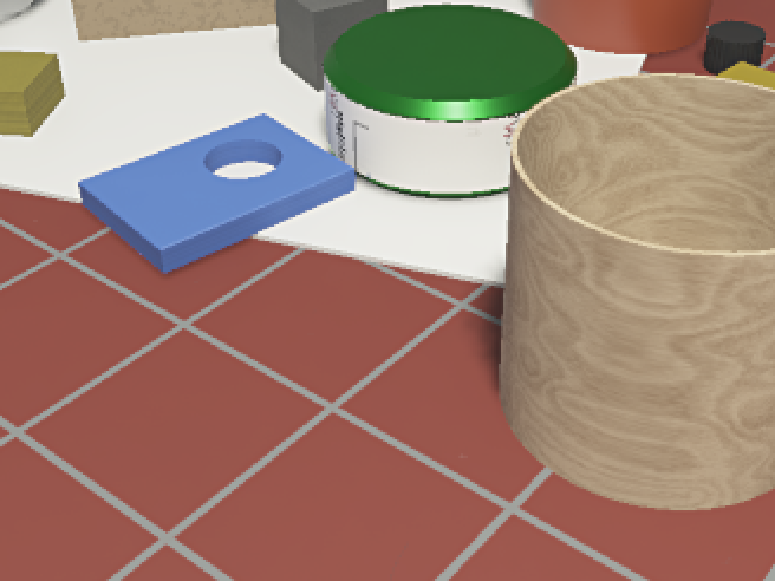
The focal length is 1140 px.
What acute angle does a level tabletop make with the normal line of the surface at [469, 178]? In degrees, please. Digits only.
0
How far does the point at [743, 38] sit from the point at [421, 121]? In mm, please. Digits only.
159
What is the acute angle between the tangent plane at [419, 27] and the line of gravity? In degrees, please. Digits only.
90
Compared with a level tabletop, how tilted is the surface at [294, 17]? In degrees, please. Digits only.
89
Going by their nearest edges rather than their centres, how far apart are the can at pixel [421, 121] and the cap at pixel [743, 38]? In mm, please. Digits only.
76
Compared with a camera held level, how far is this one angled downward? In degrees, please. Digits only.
36
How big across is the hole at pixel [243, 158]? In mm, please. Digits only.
26
